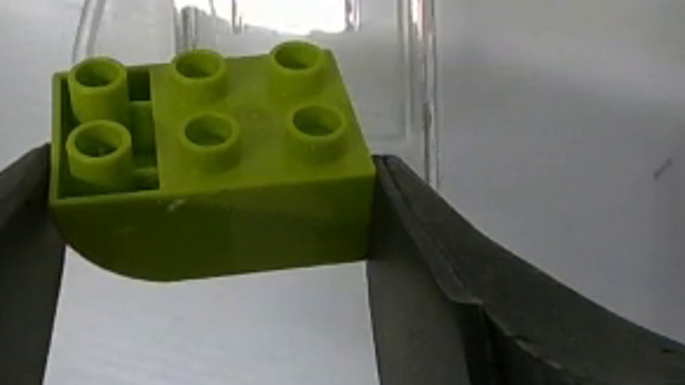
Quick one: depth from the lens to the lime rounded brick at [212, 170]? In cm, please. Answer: 13.2 cm
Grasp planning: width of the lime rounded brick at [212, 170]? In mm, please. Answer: 46 mm
